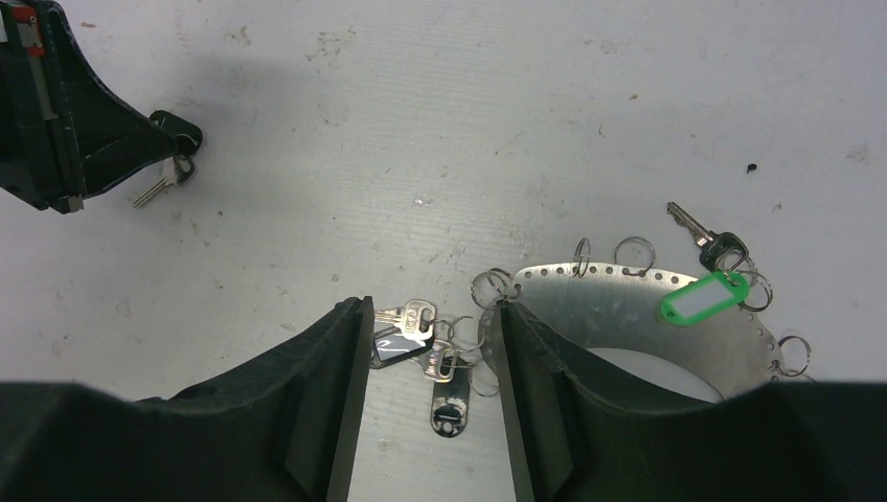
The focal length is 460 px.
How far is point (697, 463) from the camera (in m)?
0.042
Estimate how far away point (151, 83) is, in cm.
32.6
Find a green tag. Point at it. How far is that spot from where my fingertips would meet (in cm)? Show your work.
Where the fingertips would meet: at (431, 306), depth ≈ 14.9 cm
Green tag: at (704, 300), depth ≈ 25.4 cm
Forward = object depth - fingertip depth = 25.4 - 14.9 = 10.5 cm
Right of the fingertips ≈ 15.2 cm
Down from the fingertips ≈ 1.0 cm
Total distance = √(forward² + right² + down²) = √(10.5² + 15.2² + 1.0²) = 18.5 cm
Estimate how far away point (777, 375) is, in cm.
25.4
